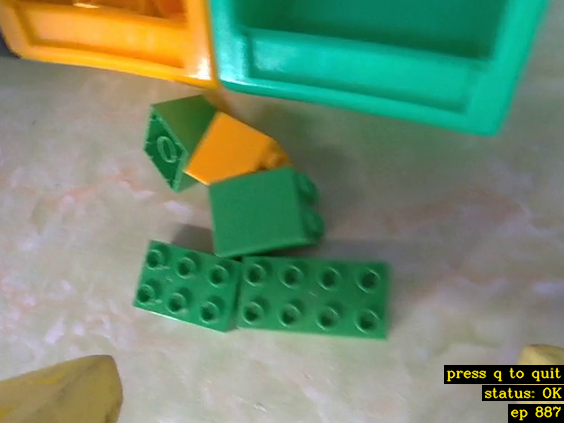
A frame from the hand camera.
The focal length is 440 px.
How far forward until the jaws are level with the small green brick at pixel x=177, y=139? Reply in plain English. 11.9 cm more.
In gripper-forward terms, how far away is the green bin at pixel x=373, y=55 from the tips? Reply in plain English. Around 10.8 cm forward.
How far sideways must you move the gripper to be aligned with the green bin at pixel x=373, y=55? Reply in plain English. Probably 2.3 cm right.
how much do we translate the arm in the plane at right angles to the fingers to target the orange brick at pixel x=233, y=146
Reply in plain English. Shift 3.5 cm left and 1.4 cm up.
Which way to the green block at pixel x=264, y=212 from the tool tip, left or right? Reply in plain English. Left.
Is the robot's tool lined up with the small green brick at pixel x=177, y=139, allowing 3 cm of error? no
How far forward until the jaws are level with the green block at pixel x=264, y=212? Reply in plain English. Approximately 9.4 cm.
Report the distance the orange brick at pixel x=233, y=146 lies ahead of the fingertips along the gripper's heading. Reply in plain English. Approx. 11.3 cm.
